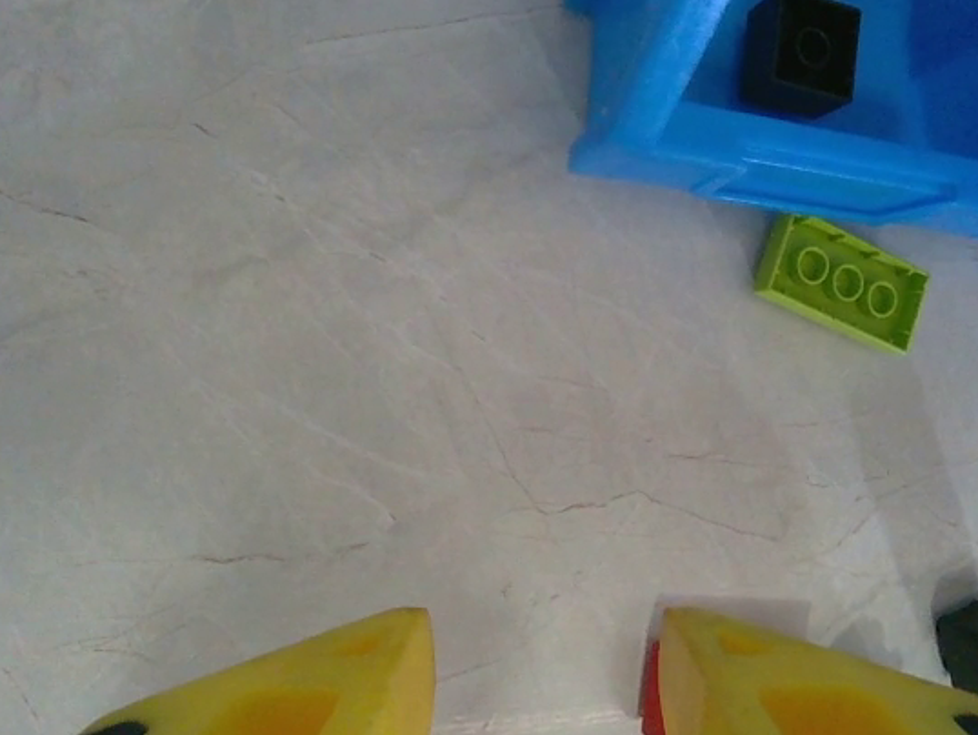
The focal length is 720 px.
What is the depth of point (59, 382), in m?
0.19
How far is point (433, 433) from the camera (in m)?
0.22
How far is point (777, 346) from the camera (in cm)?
25.8
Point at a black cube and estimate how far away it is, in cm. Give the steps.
Location: (798, 70)
Endpoints: (746, 46), (856, 57)
Apparent size = sqrt((856 - 746)^2 + (57 - 46)^2) = 111 px
Physical size: about 3.6 cm
Depth = focal length * physical size / apparent size = 720 * 3.6 / 111 = 23.4 cm
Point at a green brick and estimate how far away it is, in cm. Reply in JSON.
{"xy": [824, 273], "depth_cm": 25.1}
